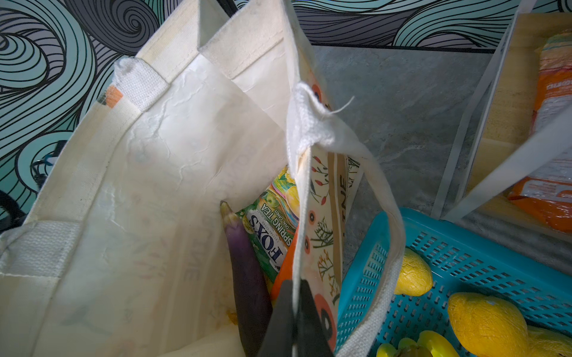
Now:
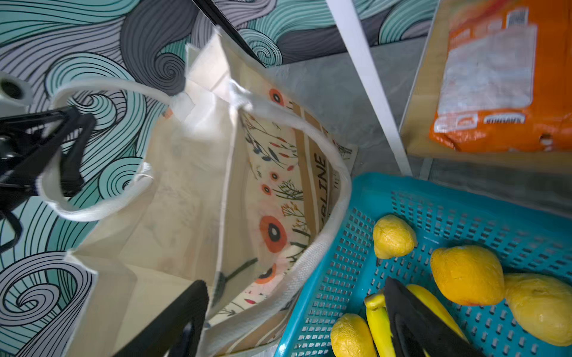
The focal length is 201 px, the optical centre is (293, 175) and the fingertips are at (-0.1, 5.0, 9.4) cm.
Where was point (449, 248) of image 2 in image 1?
[472, 298]
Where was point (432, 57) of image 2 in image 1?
[506, 96]
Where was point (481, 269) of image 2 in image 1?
[513, 330]
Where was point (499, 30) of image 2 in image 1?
out of view
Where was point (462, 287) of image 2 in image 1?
[491, 346]
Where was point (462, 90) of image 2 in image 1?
[569, 156]
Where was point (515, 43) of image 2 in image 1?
out of view
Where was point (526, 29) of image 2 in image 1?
out of view
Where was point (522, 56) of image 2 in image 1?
out of view
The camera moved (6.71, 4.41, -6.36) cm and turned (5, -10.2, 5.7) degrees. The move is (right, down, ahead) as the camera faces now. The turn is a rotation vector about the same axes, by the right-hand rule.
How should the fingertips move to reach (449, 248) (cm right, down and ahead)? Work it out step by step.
Match in image 1: (472, 298)
Lens distortion: small
Corrected for the turn = (472, 298) rotated by (-5, 10.2, -5.7) degrees = (583, 329)
Disparity in x = 583 - 449 = 134 px
Pixels from centre = 583 - 293 = 290 px
Depth = (focal length * move right - pixels from centre * move ahead) / disparity = (201 * 6.71 - 290 * (-6.36)) / 134 = (1348.71 - (-1844.4)) / 134 = 3193.11 / 134 = 23.8 cm
Right of the camera: about 18.4 cm
Down from the camera: about 8.1 cm
Offset = (right, down, depth) - fingertips = (18.4, 8.1, 23.8) - (-0.1, 5.0, 9.4) = (18.5, 3.1, 14.4) cm
If I closed now, would that point be between the fingertips? no
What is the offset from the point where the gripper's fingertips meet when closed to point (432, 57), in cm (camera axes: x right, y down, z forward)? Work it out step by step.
Match in image 1: (506, 96)
Lens distortion: small
Corrected for the turn = (506, 96) rotated by (-5, 10.2, -5.7) degrees = (578, 73)
Disparity in x = 578 - 432 = 146 px
Pixels from centre = 578 - 293 = 285 px
Depth = (focal length * move right - pixels from centre * move ahead) / disparity = (201 * 6.71 - 285 * (-6.36)) / 146 = (1348.71 - (-1812.6)) / 146 = 3161.31 / 146 = 21.7 cm
Right of the camera: about 15.0 cm
Down from the camera: about -12.0 cm
Offset = (right, down, depth) - fingertips = (15.0, -12.0, 21.7) - (-0.1, 5.0, 9.4) = (15.1, -17.0, 12.3) cm
If I closed now, would that point be between the fingertips? no
